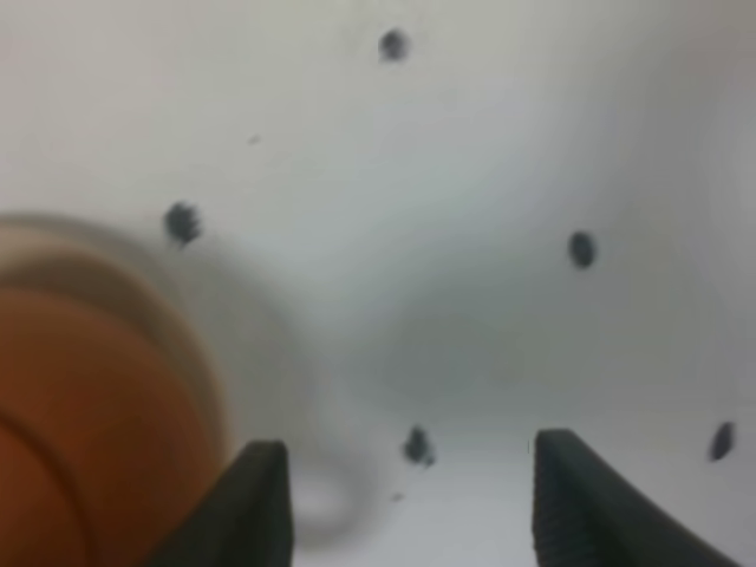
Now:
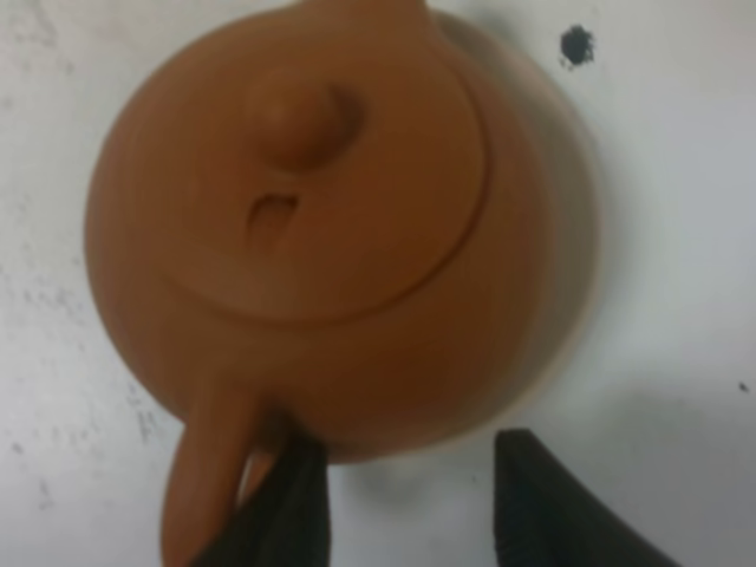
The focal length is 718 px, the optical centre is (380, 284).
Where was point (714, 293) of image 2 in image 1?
[359, 422]
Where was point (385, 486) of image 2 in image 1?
out of view
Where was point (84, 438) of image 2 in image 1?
out of view
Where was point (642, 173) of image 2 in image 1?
[271, 332]
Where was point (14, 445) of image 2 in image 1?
out of view
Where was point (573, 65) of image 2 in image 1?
[185, 242]
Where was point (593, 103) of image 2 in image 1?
[209, 277]
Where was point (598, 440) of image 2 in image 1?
out of view
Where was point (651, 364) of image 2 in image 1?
[320, 500]
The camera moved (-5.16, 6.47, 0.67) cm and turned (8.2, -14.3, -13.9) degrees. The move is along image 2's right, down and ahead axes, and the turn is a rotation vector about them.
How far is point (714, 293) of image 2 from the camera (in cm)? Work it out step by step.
Same point in image 1: (359, 422)
Lens distortion: small
Corrected for the turn = (359, 422) rotated by (-8.2, 14.3, 13.9) degrees = (494, 548)
Parallax in y = 548 - 293 = 255 px
Pixels from centre = 548 - 284 = 264 px
Depth = (focal length × move down - pixels from centre × move ahead) / parallax = (718 × 6.47 - 264 × 0.67) / 255 = (4645.46 - 176.88) / 255 = 4468.58 / 255 = 17.5 cm
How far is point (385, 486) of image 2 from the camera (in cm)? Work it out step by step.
Same point in image 1: out of view, so can't triangulate
Depth by eye ≈ 17.7 cm
